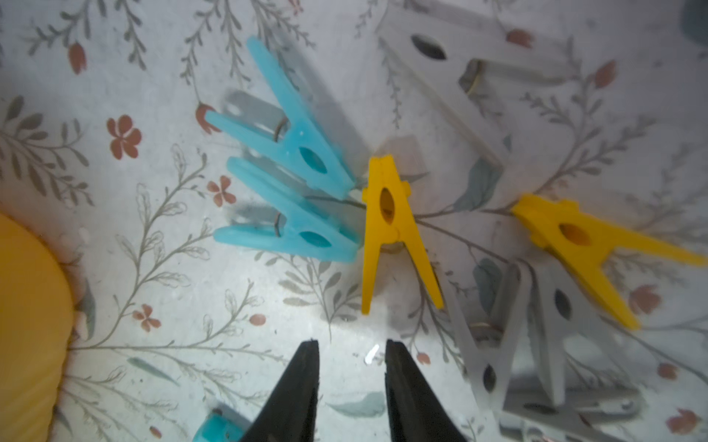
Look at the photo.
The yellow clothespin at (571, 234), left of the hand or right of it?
right
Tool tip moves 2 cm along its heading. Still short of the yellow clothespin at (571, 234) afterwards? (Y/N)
N
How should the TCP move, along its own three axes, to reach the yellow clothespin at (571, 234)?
right 7.2 cm, then up 4.7 cm, then forward 0.8 cm
